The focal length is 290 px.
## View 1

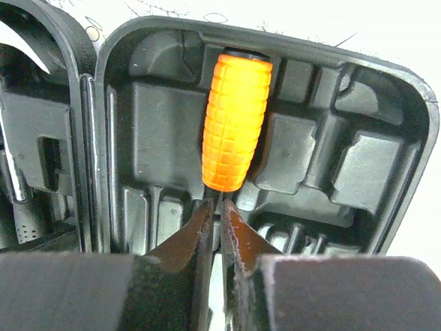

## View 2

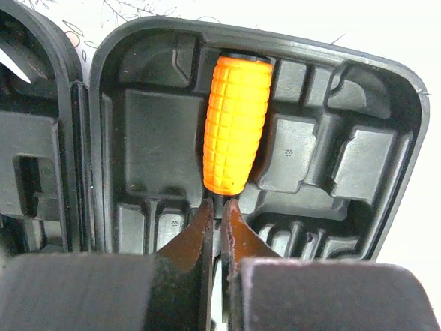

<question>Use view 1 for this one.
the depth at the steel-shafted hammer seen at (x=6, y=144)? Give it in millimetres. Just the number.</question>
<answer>160</answer>
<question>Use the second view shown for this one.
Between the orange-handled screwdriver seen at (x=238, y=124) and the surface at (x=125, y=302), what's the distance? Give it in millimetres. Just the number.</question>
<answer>84</answer>
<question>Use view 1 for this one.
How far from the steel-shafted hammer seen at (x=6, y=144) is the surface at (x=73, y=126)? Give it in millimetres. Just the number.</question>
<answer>54</answer>
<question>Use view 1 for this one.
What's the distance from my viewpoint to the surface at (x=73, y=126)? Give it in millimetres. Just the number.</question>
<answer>138</answer>
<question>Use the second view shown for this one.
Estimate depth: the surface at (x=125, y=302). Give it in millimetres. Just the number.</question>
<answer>31</answer>
